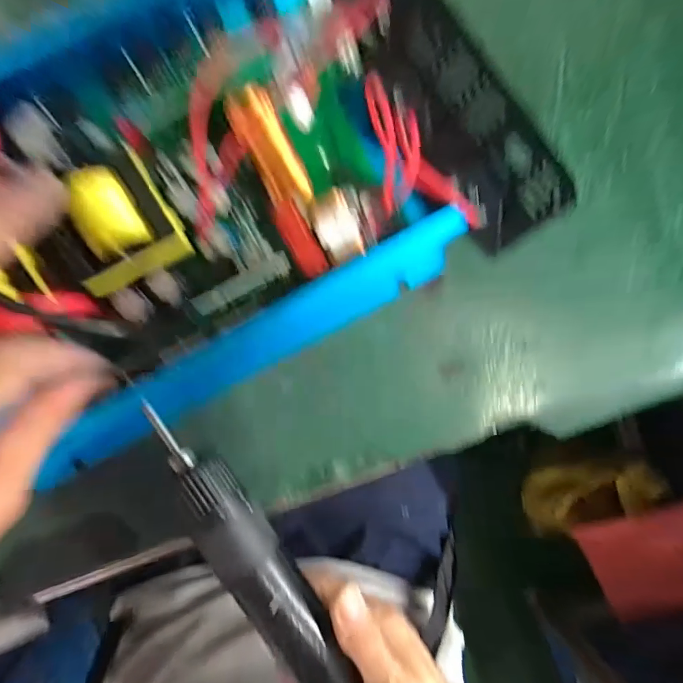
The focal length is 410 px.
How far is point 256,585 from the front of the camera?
0.693 ft

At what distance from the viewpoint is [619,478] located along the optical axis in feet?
2.789

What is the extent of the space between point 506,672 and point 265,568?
1.324 meters

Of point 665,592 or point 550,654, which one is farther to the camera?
point 550,654

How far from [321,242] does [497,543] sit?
1181 millimetres

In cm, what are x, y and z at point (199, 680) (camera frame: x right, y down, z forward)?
(-11.0, 26.9, 31.7)

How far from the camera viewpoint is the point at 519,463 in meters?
1.042

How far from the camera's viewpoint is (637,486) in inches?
31.77

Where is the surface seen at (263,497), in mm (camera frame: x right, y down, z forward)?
(-44, 93, 242)

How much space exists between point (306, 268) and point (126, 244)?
0.248 ft

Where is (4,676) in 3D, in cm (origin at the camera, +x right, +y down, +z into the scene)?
(-54.4, 55.0, 68.0)

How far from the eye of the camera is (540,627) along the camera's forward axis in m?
0.995

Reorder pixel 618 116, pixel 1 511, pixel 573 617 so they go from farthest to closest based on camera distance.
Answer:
pixel 573 617 → pixel 618 116 → pixel 1 511

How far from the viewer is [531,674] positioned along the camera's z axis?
1.025 meters

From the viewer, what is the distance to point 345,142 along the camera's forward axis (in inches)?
8.38

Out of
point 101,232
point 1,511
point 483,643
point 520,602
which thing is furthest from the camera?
point 483,643

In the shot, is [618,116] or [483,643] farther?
[483,643]

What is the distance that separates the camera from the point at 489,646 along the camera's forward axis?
1137 millimetres

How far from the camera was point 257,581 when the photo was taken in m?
0.211

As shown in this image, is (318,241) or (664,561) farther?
(664,561)

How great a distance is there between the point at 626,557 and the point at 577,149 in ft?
3.649

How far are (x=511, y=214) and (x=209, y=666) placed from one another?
1.307 ft

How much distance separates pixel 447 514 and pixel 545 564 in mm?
805
